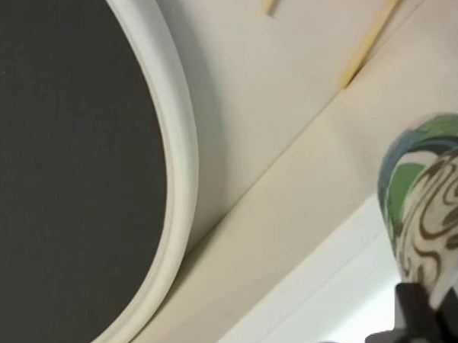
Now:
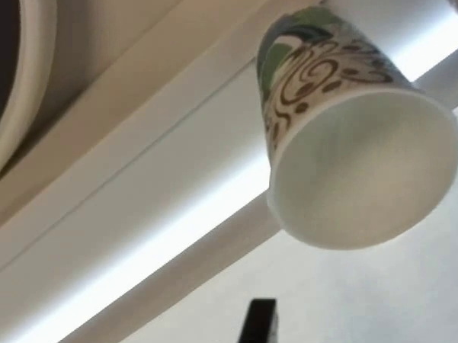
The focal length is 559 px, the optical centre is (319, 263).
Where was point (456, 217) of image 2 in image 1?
out of view
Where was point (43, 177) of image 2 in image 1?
[204, 320]
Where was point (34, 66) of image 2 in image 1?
[183, 213]
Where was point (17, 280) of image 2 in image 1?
out of view
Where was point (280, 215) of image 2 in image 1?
out of view
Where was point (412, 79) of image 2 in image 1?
out of view
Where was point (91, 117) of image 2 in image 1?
[244, 253]
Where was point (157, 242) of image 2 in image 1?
out of view
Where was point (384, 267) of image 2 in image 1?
out of view
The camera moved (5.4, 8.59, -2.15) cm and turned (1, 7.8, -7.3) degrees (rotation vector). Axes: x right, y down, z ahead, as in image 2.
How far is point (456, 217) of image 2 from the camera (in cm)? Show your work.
Same point in image 1: out of view, so can't triangulate
Depth by eye ≈ 27.0 cm
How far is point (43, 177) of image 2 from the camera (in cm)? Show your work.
Same point in image 1: (204, 320)
Lens distortion: small
Without the rotation = (204, 320) rotated by (-1, -7.8, 7.3) degrees = (114, 312)
Disparity in y = 312 - 177 = 135 px
Pixels from centre = 312 - 263 = 49 px
Depth = (focal length * move down - pixels from centre * move ahead) / disparity = (559 * 8.59 - 49 * (-2.15)) / 135 = (4801.81 - (-105.35)) / 135 = 4907.16 / 135 = 36.3 cm
